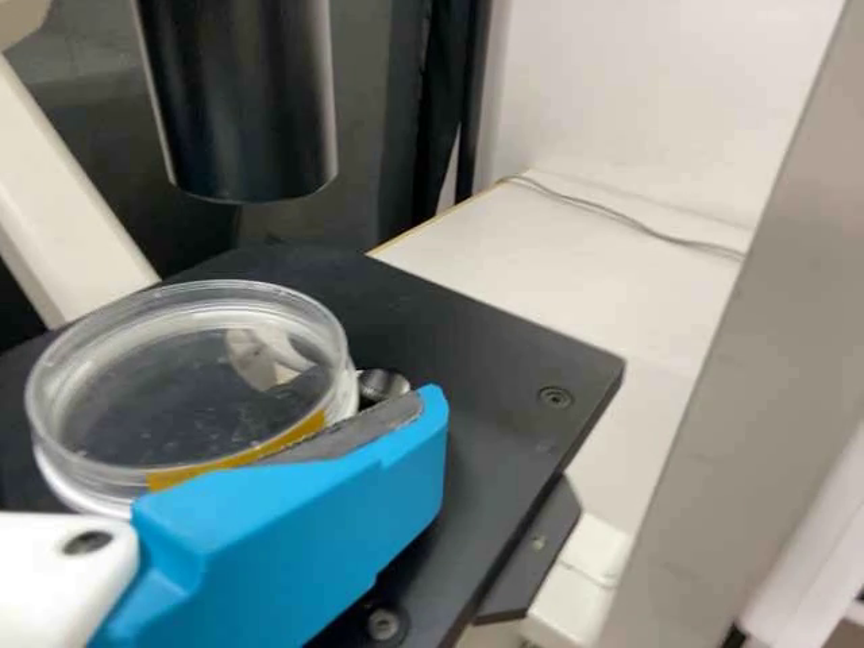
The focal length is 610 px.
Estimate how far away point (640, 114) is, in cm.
81.0
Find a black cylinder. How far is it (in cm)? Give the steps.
Pixel: (245, 108)
Edge pixels: (154, 104), (332, 95)
Size in the image = sqrt((332 - 154)^2 + (104 - 95)^2) = 178 px
Real size ≈ 4.2 cm
Distance = focal length * real size / size in the image = 610 * 4.2 / 178 = 14.4 cm
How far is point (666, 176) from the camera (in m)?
0.83
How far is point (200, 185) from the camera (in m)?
0.15
